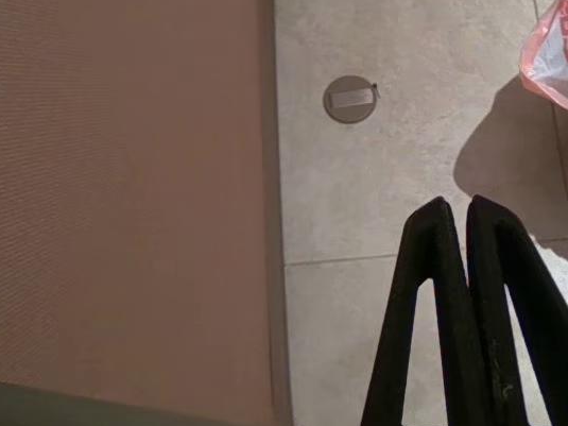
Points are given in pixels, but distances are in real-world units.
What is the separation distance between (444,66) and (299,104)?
17.0 cm

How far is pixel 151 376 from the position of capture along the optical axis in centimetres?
34.7

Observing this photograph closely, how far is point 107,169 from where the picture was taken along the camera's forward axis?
0.33 metres

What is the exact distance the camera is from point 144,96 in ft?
1.26

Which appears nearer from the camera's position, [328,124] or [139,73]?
[139,73]

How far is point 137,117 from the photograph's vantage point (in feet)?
1.21

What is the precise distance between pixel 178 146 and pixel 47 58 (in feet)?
0.50

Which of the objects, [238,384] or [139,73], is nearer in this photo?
[139,73]

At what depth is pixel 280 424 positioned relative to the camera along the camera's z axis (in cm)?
59.5

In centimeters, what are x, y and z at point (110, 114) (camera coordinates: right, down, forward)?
(-7.7, -4.4, 33.6)

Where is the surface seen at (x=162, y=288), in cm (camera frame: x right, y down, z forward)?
(-6.2, 4.0, 37.7)

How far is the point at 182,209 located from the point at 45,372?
17.8 cm

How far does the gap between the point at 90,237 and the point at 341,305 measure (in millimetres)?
419

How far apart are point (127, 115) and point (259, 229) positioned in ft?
0.93

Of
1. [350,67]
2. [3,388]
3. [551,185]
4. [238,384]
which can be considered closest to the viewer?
[3,388]

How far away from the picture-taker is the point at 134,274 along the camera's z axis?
34.1 centimetres

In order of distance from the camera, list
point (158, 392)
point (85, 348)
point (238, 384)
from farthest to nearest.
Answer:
point (238, 384) > point (158, 392) > point (85, 348)

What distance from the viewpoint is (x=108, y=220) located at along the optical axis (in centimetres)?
32.2

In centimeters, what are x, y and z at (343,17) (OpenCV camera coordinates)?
(7.2, -23.0, 83.2)

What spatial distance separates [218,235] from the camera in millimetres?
493

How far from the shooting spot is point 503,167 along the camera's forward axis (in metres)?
0.72

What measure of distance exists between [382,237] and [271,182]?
0.13m

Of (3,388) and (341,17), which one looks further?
(341,17)
